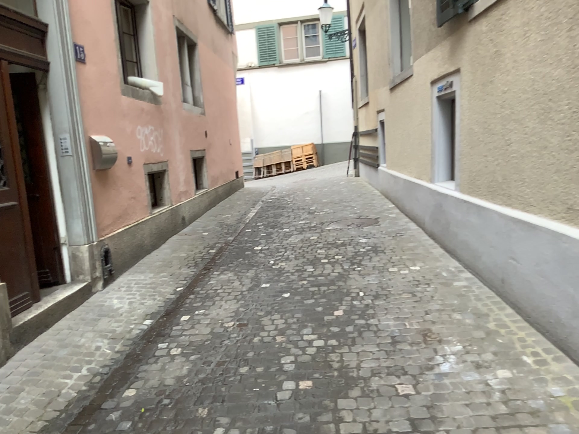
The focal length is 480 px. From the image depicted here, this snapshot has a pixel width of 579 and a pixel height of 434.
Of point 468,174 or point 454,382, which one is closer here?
point 454,382

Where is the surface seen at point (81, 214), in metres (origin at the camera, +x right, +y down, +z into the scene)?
(-1.89, -0.02, 4.47)

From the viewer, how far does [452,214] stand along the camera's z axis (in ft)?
15.5

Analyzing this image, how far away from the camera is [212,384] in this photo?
289 centimetres

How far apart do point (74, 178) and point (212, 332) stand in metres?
2.01

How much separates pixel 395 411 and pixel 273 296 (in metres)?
2.00

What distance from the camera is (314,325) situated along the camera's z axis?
11.7 feet

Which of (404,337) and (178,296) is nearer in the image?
(404,337)

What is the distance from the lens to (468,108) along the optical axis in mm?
4281

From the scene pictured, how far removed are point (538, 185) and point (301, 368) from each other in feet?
6.16

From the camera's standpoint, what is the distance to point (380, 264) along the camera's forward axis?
493cm

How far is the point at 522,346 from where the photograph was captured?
3010 mm

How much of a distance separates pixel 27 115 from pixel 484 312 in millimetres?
4040

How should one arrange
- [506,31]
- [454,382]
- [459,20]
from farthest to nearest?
[459,20] → [506,31] → [454,382]

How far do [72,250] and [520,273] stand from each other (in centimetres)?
380

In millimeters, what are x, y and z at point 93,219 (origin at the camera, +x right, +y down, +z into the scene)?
(-1812, 19, 4523)

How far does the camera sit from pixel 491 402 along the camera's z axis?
244cm

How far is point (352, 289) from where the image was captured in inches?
168

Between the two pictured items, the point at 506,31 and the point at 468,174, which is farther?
the point at 468,174

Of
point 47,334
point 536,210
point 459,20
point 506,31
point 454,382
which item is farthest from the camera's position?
point 459,20

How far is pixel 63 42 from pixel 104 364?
2830 mm

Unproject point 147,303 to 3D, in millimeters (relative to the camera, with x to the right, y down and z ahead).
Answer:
(-1261, 786, 4391)

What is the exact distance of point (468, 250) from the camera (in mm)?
4367
